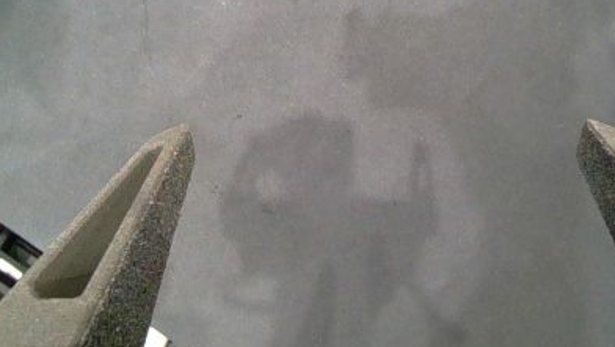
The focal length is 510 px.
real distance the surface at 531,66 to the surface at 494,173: 0.069 meters
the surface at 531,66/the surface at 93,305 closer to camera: The surface at 93,305
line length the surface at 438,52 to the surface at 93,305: 0.267 meters
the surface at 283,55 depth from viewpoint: 0.305 meters
